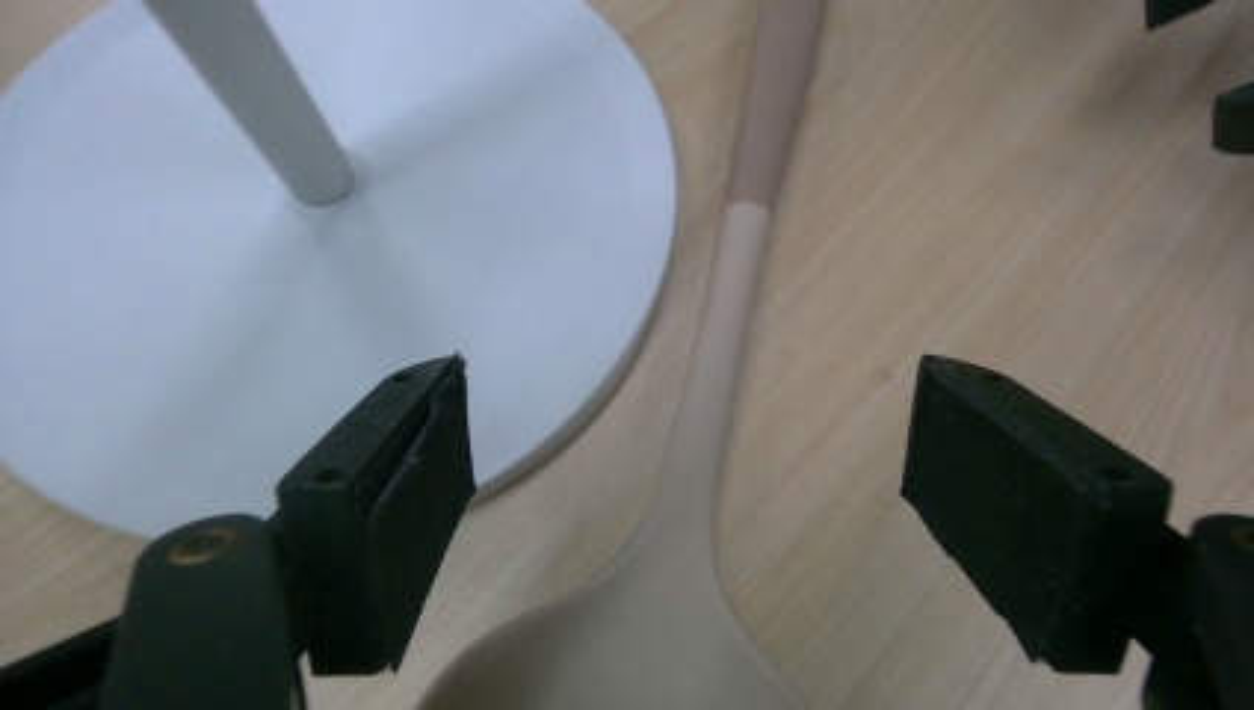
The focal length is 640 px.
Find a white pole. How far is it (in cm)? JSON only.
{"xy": [223, 36], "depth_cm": 13.2}
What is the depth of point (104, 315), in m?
0.172
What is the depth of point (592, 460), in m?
0.172
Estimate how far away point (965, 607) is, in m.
0.163
